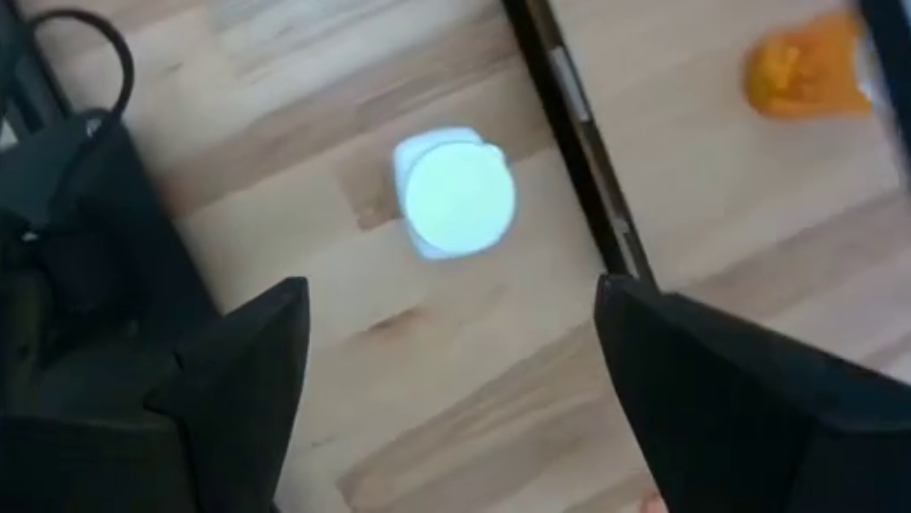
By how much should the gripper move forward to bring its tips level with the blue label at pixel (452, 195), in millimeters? 91 mm
